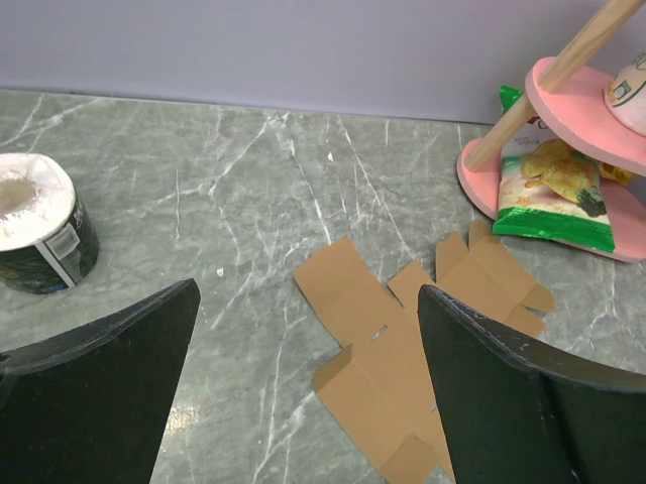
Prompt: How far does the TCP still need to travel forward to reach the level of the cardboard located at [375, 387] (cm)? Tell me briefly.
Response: Approximately 8.0 centimeters.

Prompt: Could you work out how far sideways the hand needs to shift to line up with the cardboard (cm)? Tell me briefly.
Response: Approximately 6.7 centimeters right.

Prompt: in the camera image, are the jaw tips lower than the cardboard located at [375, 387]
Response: No.

